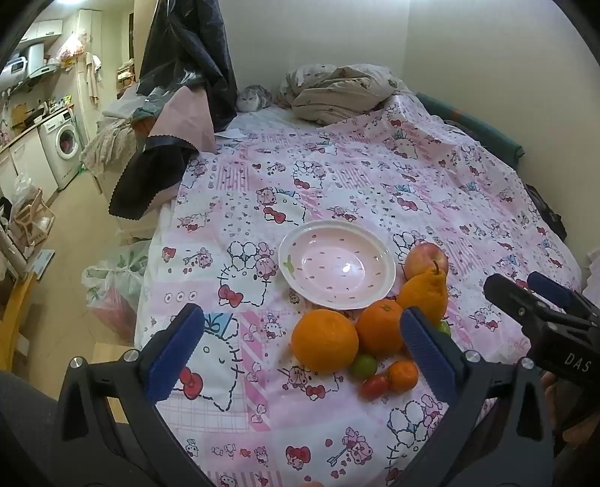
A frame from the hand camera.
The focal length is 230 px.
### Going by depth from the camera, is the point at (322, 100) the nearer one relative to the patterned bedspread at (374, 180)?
no

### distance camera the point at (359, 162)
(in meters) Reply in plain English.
Looking through the camera, the point at (359, 162) is about 0.675 meters away.

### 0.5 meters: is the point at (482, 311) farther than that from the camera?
no

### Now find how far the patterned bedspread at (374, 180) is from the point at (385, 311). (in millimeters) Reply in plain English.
Measured in 3D, the distance from the point at (385, 311) to the patterned bedspread at (374, 180) is 442 millimeters.

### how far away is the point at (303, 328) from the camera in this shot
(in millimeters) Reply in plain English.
The point at (303, 328) has a depth from the camera of 254 millimeters.

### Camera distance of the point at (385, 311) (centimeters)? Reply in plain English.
From the lens, the point at (385, 311) is about 25.9 centimeters away.

